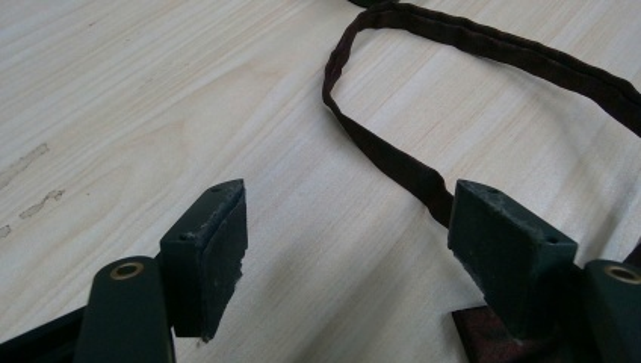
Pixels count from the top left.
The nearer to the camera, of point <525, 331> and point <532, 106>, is point <525, 331>.
